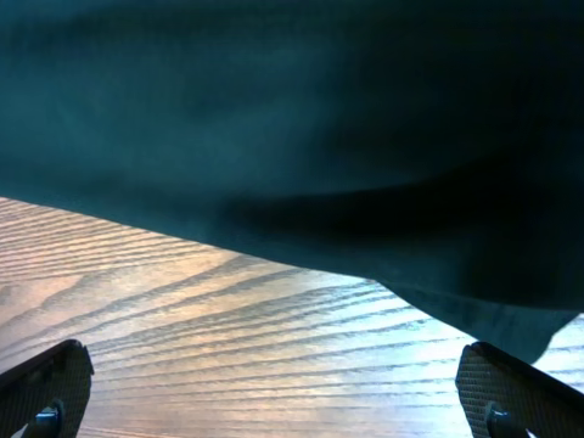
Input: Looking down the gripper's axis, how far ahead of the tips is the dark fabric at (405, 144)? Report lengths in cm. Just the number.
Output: 5.5
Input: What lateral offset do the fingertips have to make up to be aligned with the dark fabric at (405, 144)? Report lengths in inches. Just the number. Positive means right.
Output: 1.7
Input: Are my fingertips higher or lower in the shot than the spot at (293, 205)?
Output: lower
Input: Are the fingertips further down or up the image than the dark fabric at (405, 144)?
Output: down
